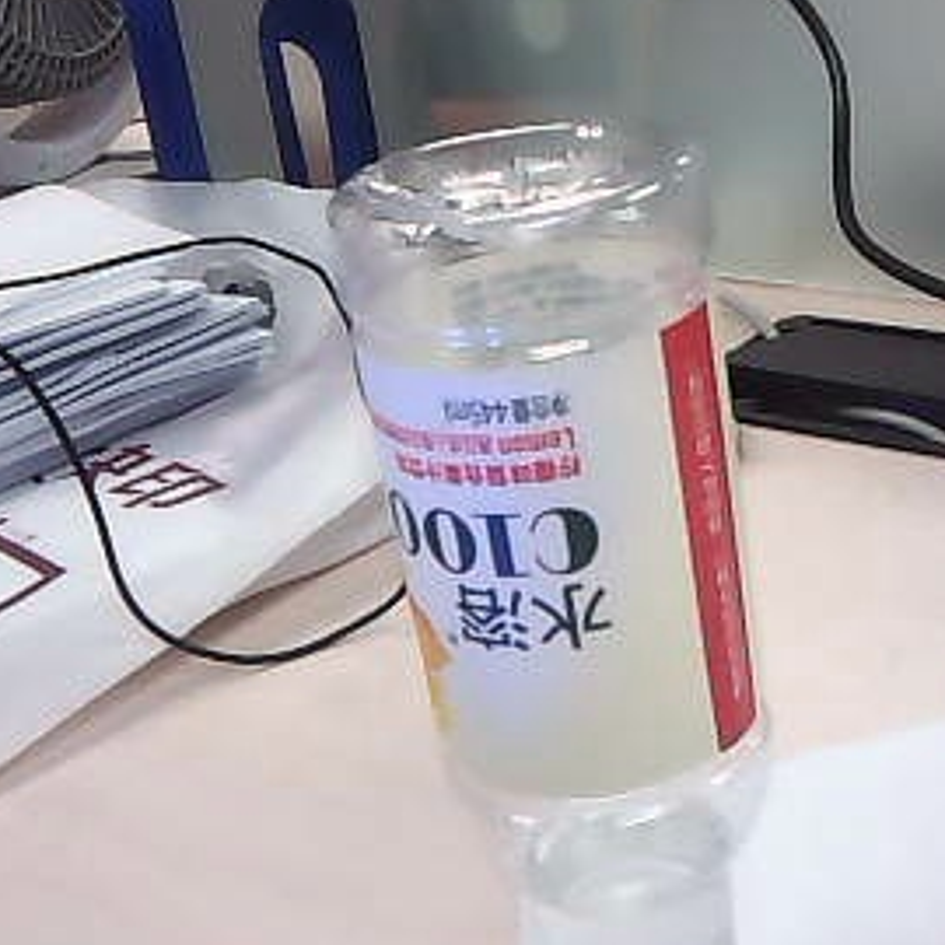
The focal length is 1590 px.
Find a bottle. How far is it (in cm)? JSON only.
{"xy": [523, 267], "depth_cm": 24.9}
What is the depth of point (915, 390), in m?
0.621
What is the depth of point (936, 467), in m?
0.590
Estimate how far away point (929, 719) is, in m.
0.446
